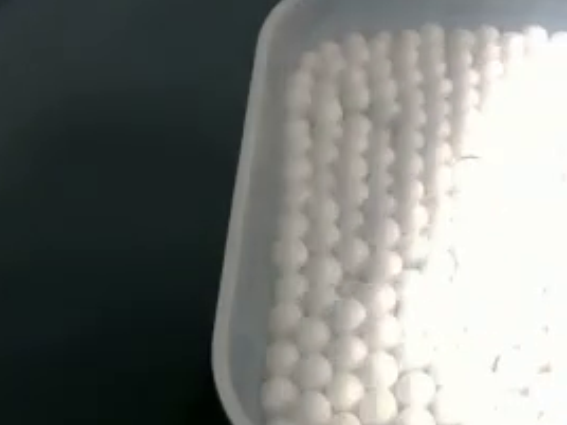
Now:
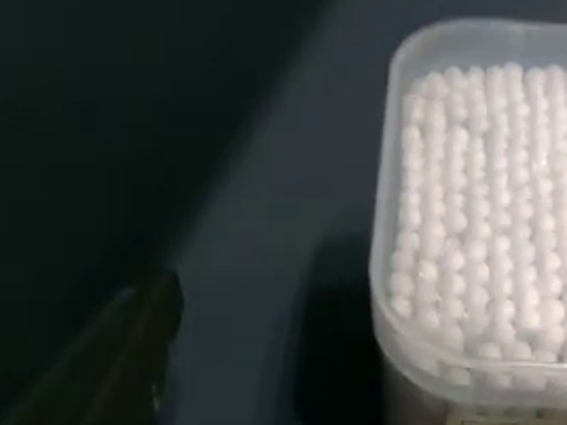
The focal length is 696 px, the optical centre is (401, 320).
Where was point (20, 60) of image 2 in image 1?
[85, 85]
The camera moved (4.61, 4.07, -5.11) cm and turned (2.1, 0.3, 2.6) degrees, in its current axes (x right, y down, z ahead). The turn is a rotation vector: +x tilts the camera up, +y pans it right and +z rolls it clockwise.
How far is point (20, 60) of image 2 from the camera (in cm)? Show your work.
In image 1: (85, 85)
Lens distortion: small
With the camera's turn undone = (85, 85) rotated by (-2.1, -0.3, -2.6) degrees = (74, 127)
Disparity in y = 127 − 60 = 67 px
Pixels from centre = 127 − 320 = -193 px
Depth = (focal length × move down − pixels from centre × move ahead) ÷ disparity = (696 × 4.07 − (-193) × (-5.11)) ÷ 67 = (2832.72 − 986.23) ÷ 67 = 1846.49 ÷ 67 = 27.6 cm
